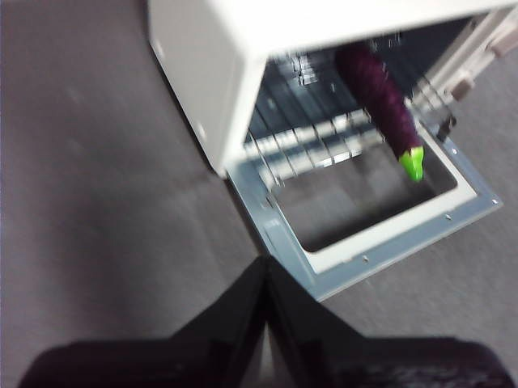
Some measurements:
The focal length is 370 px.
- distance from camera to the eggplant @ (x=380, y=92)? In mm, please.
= 373
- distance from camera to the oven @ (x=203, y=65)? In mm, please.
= 312
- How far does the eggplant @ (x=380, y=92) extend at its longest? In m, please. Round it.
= 0.15
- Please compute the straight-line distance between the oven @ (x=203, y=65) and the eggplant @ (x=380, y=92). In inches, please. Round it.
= 7
